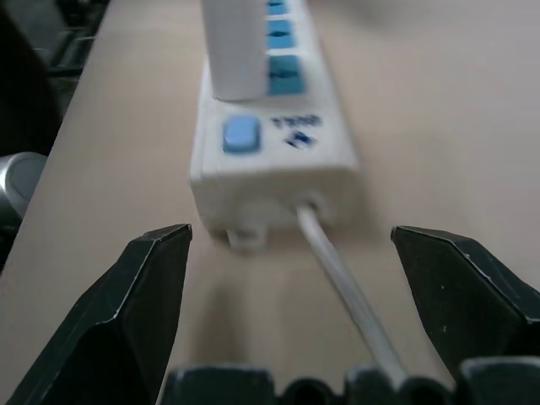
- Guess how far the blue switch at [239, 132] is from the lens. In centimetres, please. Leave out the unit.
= 11.9
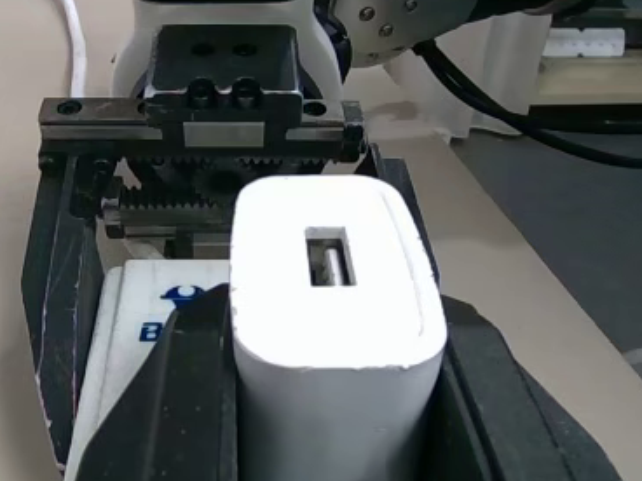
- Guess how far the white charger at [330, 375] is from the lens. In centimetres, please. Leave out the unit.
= 6.8
